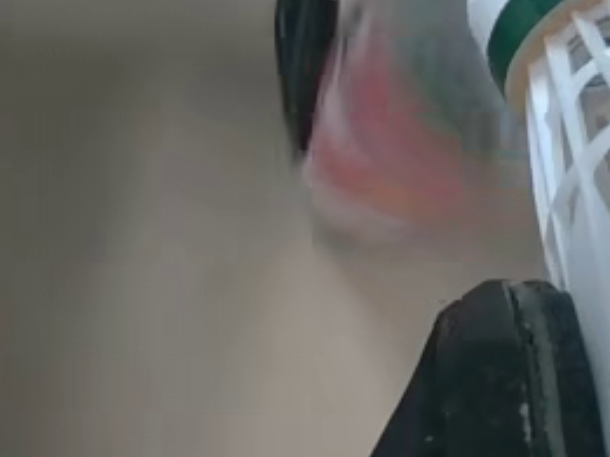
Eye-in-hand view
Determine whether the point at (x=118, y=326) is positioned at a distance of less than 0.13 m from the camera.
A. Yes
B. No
B. No
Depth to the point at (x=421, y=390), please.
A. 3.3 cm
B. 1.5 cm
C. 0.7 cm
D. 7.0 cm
D. 7.0 cm
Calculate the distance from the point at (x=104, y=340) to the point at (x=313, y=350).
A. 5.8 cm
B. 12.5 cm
A. 5.8 cm
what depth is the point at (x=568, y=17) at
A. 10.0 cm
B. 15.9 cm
A. 10.0 cm
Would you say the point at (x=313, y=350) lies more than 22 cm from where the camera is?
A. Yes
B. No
A. Yes
